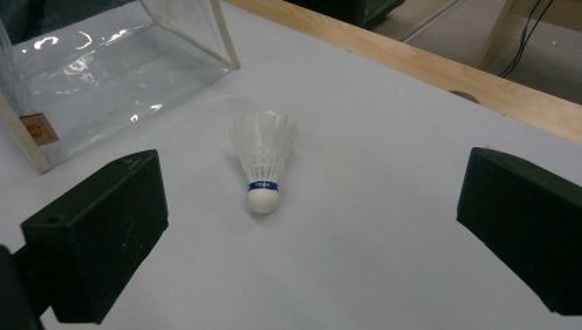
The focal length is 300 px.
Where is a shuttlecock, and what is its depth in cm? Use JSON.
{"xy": [265, 161], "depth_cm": 25.0}
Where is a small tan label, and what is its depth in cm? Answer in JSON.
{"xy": [37, 128], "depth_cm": 27.0}
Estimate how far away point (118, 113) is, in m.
0.343
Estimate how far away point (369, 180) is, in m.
0.270
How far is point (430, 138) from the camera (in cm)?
29.9
